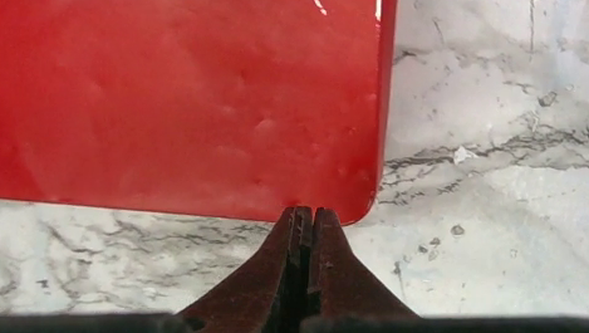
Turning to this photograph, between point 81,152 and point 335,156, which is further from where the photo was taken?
point 81,152

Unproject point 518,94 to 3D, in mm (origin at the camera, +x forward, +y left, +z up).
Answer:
(228, -97, 31)

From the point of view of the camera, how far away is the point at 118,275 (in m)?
0.299

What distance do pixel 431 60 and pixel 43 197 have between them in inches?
6.43

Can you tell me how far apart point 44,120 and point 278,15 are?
0.093 meters

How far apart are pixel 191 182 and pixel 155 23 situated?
54 mm

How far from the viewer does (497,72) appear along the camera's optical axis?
0.745ft

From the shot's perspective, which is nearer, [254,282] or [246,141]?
[254,282]

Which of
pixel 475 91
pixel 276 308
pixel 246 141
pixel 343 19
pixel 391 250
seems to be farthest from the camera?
pixel 391 250

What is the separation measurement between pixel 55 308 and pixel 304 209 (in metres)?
0.232

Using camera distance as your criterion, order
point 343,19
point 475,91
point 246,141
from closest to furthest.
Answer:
1. point 343,19
2. point 246,141
3. point 475,91

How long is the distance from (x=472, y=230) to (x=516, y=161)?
0.039 meters

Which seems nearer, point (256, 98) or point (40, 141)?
point (256, 98)

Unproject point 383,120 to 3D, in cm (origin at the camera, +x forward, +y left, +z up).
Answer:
(17.9, -3.0, 1.5)

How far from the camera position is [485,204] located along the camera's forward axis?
0.811ft

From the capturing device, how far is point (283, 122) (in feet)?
0.576

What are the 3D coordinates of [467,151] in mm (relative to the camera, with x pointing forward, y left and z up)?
(241, -78, 7)

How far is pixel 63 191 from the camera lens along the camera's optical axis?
0.672 feet

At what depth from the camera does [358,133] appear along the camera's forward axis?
0.169 metres

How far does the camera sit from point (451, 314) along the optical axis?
269mm

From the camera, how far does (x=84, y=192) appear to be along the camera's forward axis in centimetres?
20.2

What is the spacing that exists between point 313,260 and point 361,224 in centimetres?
16.3

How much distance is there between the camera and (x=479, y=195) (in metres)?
0.247
